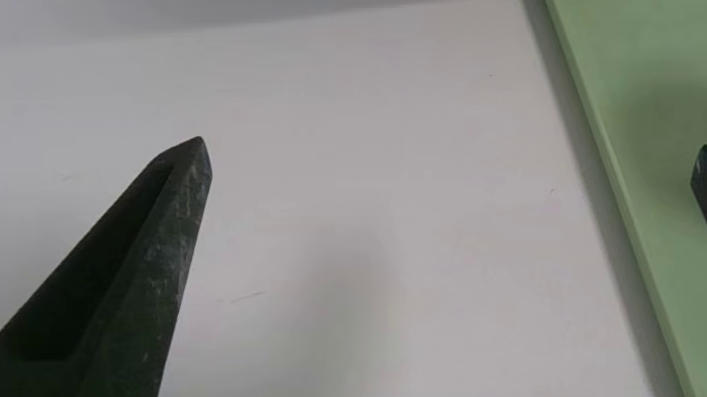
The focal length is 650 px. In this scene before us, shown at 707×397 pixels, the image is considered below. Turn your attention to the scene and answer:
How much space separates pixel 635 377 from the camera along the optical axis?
231 mm

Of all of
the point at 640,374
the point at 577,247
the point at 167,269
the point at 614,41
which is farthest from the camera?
the point at 614,41

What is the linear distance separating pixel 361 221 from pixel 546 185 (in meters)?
0.078

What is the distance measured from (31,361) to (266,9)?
0.253 meters

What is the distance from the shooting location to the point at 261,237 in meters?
0.257

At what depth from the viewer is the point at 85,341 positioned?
78 mm

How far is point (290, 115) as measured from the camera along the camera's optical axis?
0.919 ft

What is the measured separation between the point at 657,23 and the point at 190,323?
0.807ft

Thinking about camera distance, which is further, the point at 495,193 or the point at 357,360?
the point at 495,193

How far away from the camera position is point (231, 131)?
0.909 feet

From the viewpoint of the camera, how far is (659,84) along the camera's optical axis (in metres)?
0.282

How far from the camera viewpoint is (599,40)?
29.2 centimetres

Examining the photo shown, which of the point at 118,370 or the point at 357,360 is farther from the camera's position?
the point at 357,360

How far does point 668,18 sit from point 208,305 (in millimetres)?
244

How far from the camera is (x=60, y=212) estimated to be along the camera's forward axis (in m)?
0.263

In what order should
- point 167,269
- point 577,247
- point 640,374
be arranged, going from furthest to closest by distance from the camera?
1. point 577,247
2. point 640,374
3. point 167,269

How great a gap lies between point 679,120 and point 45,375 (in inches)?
10.68

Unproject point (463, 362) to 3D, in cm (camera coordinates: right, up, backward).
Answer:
(4.0, -5.9, -23.4)

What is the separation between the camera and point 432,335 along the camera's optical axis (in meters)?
0.239

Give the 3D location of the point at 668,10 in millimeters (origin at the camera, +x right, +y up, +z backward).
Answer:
(151, 90, -300)

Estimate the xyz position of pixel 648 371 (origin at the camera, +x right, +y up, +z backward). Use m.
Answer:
(0.108, -0.063, -0.231)

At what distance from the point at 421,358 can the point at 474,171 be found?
0.263ft
